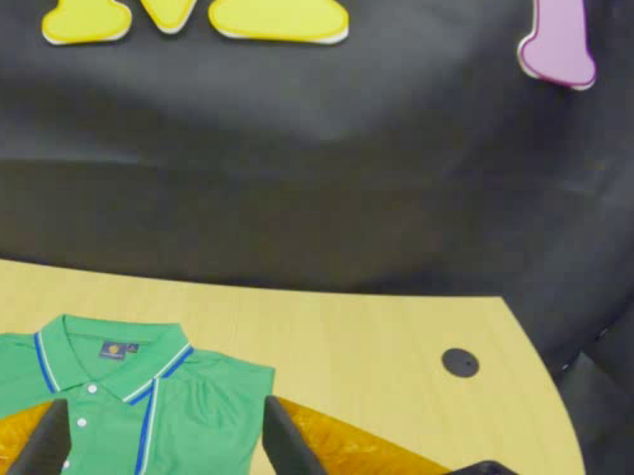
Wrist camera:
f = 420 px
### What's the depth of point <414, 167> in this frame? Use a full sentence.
The camera's distance to point <414, 167> comes out to 49.1 cm.

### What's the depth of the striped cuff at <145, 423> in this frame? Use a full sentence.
The camera's distance to the striped cuff at <145, 423> comes out to 31.5 cm.

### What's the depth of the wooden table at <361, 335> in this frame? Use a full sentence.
The camera's distance to the wooden table at <361, 335> comes out to 50.8 cm.

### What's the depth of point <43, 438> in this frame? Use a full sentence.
The camera's distance to point <43, 438> comes out to 9.0 cm.

